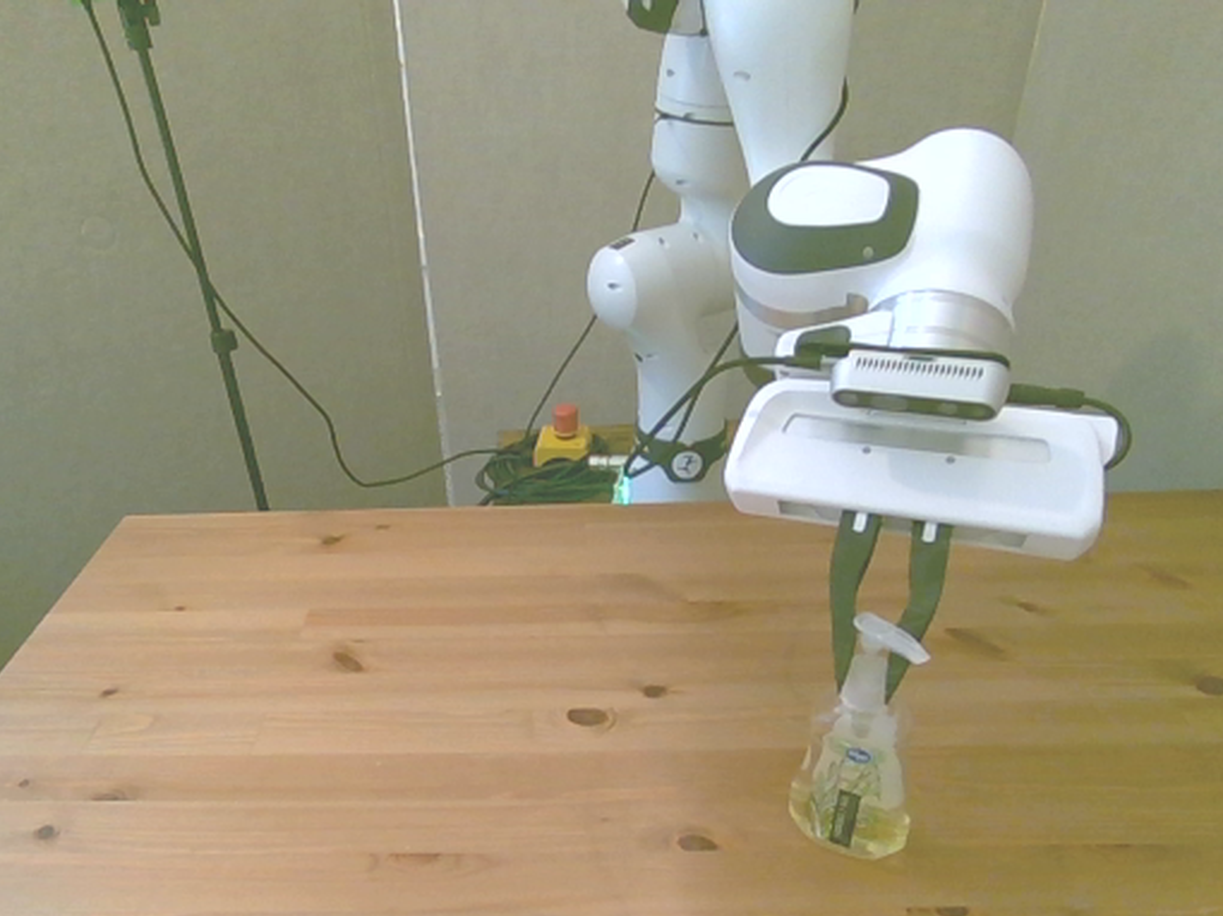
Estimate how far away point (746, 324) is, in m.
0.633
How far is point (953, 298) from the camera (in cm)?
52.3
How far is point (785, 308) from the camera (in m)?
0.587
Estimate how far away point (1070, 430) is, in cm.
50.1
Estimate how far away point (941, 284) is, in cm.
52.9
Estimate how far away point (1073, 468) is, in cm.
49.4
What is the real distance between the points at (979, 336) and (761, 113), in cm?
28.4
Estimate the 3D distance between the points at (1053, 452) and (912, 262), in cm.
13.5
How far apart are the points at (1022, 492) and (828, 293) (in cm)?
16.6
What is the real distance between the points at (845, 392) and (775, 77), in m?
0.284
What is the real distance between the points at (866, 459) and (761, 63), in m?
0.327
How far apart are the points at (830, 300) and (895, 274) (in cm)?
4.1
